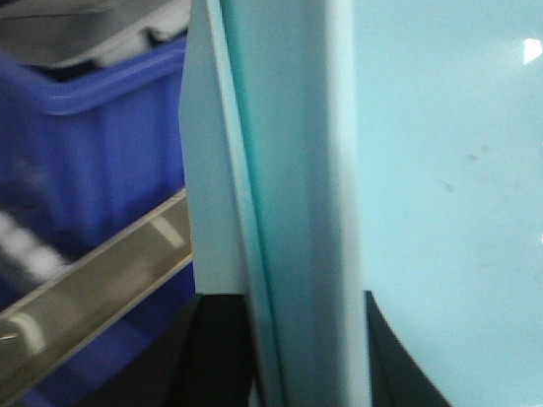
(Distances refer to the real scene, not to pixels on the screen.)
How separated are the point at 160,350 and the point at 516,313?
174 millimetres

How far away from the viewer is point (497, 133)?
0.20 meters

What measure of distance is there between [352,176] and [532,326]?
173 mm

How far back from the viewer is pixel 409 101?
0.18 meters

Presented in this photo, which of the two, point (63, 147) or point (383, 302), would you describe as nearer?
point (383, 302)

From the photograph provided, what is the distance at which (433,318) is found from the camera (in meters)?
0.20

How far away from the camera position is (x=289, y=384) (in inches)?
3.90

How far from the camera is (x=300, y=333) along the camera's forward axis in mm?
93

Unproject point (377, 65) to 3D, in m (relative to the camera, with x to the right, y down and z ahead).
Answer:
(0.037, -0.048, 0.169)

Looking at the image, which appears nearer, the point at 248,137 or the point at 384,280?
the point at 248,137

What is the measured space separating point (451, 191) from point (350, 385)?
0.415 ft

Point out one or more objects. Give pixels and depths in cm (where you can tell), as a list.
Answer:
- dark blue bin [87, 144]: 38.3 cm
- sloping steel rail [77, 302]
- pale blue bin [461, 164]: 19.2 cm

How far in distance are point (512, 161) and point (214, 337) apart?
0.16 meters

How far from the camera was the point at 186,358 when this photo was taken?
8.7cm

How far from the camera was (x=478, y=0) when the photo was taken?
0.18m

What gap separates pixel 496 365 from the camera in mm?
208

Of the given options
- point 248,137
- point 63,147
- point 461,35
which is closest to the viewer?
point 248,137

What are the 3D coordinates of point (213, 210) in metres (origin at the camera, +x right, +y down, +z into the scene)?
(-0.017, 0.002, 0.142)
